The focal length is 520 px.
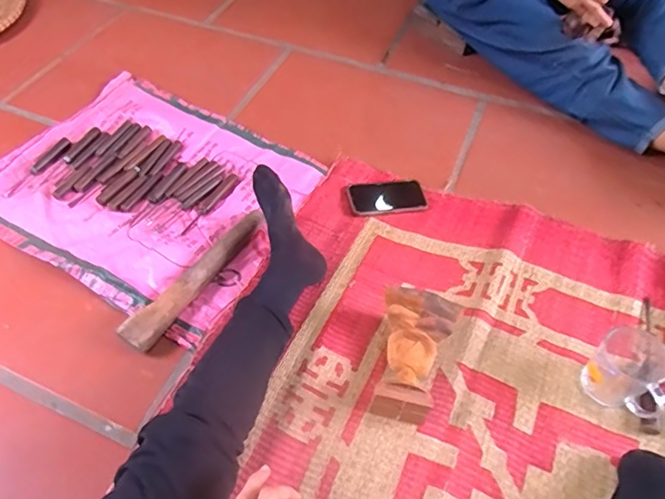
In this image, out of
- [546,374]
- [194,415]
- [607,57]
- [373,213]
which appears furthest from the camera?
[607,57]

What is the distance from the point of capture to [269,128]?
44.85 inches

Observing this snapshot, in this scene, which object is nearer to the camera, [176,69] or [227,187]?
[227,187]

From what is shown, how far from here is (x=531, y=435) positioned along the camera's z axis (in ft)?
2.48

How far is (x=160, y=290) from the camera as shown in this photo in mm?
854

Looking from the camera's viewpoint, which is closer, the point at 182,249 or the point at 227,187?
the point at 182,249

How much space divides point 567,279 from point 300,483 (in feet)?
1.85

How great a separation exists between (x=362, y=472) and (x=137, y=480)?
0.31 metres

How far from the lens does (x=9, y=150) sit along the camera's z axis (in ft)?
3.35

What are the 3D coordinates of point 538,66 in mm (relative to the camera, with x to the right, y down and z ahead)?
(455, -408, 1191)

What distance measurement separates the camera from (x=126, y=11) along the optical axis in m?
1.38

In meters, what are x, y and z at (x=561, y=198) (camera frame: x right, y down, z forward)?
(0.439, -0.099, 1.036)

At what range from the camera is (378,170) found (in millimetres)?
1057

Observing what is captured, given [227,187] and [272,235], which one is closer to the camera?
[272,235]

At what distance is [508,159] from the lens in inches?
43.05

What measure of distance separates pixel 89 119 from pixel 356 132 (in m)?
0.58

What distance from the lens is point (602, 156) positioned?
1110 mm

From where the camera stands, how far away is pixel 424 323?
0.78 meters

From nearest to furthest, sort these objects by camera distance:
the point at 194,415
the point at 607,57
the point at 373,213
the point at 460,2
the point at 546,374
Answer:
the point at 194,415 → the point at 546,374 → the point at 373,213 → the point at 607,57 → the point at 460,2

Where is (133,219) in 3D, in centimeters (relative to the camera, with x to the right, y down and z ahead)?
(-37.3, -5.6, 94.4)

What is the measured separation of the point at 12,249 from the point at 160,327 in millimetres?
330

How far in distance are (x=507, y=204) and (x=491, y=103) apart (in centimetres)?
31.7

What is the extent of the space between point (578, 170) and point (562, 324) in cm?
36.8
